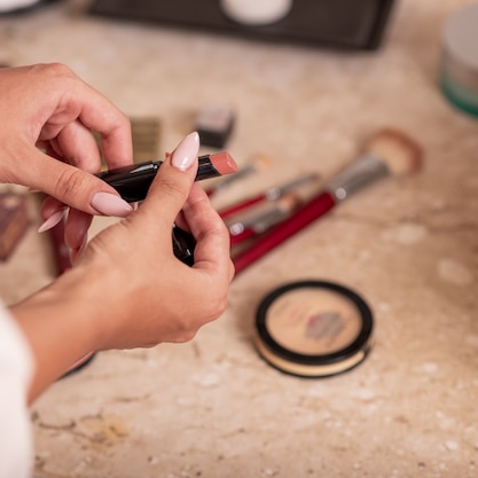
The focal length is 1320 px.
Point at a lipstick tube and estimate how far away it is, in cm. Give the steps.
Location: (148, 170)
Edge pixels: (98, 177), (235, 163)
Apparent size = √((235 − 98)² + (177 − 163)²) = 138 px
True size ≈ 7.3 cm
Distance from the camera = focal length × true size ÷ apparent size = 1320 × 7.3 ÷ 138 = 69.8 cm
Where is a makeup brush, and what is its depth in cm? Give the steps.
Location: (342, 186)
Edge pixels: (234, 266), (413, 140)
Apparent size = √((413 − 234)² + (266 − 140)²) = 219 px
True size ≈ 14.1 cm
Distance from the camera = focal length × true size ÷ apparent size = 1320 × 14.1 ÷ 219 = 85.0 cm
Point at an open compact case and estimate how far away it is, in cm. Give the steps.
Location: (313, 329)
Edge pixels: (256, 328), (371, 330)
Apparent size = √((371 − 256)² + (330 − 328)²) = 115 px
True size ≈ 6.6 cm
Distance from the camera = focal length × true size ÷ apparent size = 1320 × 6.6 ÷ 115 = 75.8 cm
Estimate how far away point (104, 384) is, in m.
0.753
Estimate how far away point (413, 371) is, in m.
0.734
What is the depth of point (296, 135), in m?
0.907
